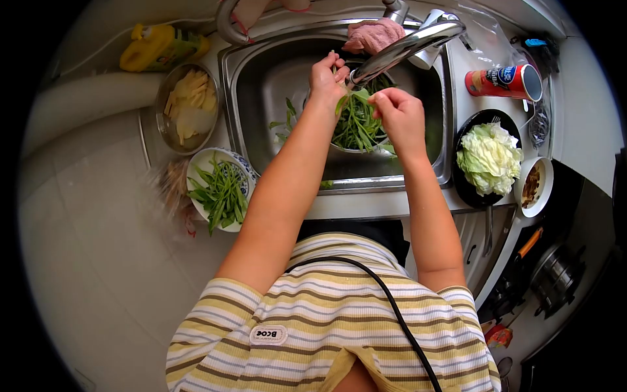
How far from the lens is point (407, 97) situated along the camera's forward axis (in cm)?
23.5

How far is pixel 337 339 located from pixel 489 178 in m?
0.448

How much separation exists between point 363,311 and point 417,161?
201 millimetres

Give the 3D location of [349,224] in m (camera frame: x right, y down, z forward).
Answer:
(0.098, 0.079, 0.544)

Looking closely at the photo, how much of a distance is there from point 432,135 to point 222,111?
0.581m

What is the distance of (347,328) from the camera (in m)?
0.168

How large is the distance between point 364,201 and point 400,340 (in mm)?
373

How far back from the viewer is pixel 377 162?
0.548 metres

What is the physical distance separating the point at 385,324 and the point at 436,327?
0.203 feet

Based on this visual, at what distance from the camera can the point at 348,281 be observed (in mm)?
235

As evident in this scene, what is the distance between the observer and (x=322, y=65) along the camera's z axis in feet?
0.963

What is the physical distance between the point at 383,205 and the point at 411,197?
0.668 feet

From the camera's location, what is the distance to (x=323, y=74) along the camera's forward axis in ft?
0.972

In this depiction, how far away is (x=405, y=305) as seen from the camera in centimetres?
19.2

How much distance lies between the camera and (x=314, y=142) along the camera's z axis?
301 millimetres

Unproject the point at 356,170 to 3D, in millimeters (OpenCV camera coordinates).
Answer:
(119, -71, 549)

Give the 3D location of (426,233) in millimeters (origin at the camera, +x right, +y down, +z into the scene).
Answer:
(175, 58, 271)

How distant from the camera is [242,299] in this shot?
0.603 ft
